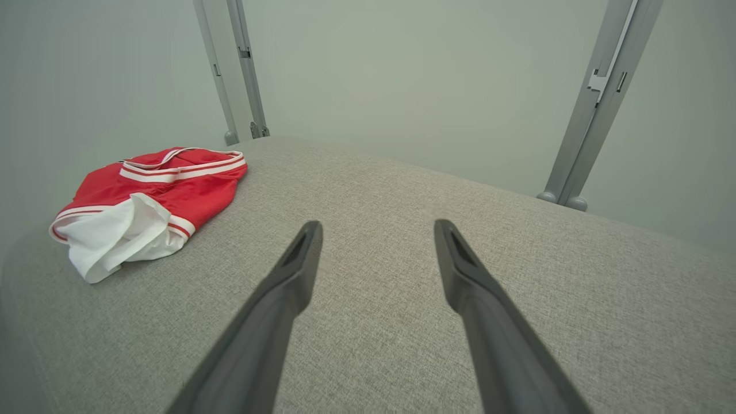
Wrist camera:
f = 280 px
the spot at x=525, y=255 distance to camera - 27 centimetres
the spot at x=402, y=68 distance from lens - 64 centimetres
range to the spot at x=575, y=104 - 51 centimetres
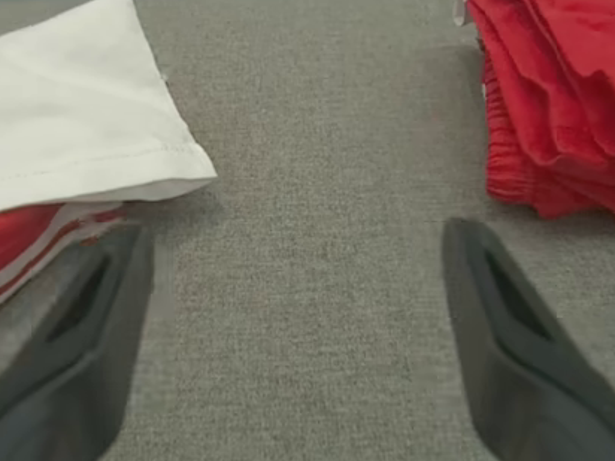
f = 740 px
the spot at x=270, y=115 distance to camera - 30 centimetres
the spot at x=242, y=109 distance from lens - 31 centimetres
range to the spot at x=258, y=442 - 20 centimetres
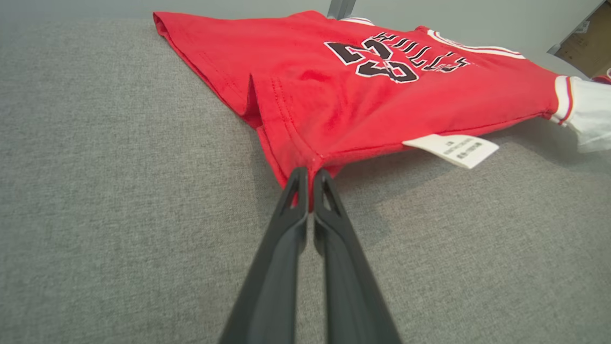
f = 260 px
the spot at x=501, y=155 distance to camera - 23 centimetres
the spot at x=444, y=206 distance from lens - 19 centimetres
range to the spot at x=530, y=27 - 79 centimetres
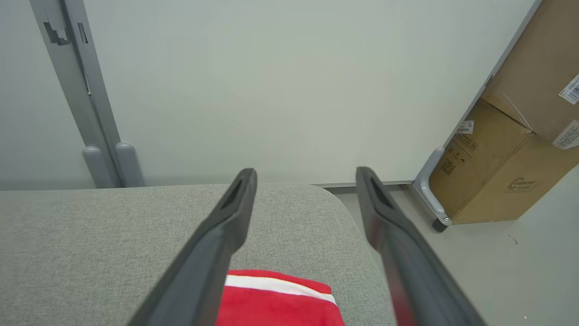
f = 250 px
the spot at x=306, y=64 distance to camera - 51 centimetres
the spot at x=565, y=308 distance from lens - 70 centimetres
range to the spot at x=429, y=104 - 63 centimetres
